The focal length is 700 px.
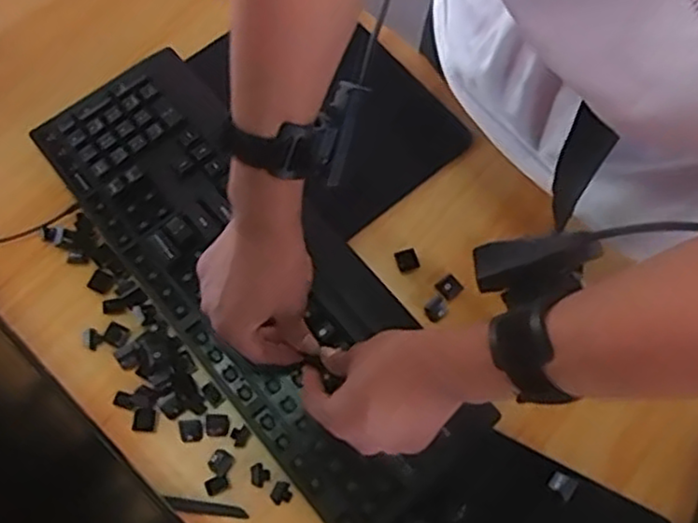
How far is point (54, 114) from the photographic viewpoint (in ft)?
2.05

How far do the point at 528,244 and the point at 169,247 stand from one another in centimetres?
29.2

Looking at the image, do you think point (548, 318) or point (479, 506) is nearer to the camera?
point (548, 318)

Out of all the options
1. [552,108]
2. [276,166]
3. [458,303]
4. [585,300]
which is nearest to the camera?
[585,300]

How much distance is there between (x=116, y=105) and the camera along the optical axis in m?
0.60

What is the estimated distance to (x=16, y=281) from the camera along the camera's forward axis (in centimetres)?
57.9

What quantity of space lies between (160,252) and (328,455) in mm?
210

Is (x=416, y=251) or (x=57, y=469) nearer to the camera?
(x=57, y=469)

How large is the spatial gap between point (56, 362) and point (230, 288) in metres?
0.18

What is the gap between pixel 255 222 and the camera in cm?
45.2

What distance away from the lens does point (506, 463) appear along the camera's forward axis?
53.5cm

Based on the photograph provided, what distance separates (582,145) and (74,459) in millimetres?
430

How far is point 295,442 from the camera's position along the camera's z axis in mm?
537

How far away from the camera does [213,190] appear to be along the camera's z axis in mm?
585

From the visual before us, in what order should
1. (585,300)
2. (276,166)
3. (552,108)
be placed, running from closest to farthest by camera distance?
(585,300) < (276,166) < (552,108)

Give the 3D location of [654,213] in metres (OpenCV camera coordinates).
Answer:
(0.213, -0.035, 0.501)

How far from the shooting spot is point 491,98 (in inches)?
20.50

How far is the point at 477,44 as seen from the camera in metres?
0.50

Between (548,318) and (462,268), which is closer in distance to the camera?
(548,318)

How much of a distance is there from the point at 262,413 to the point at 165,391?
0.256ft

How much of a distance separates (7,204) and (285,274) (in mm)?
291

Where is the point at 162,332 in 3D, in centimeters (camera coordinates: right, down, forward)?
(-15.1, 5.7, 56.1)

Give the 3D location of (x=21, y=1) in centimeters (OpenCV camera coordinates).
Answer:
(-32.9, -26.0, 66.6)
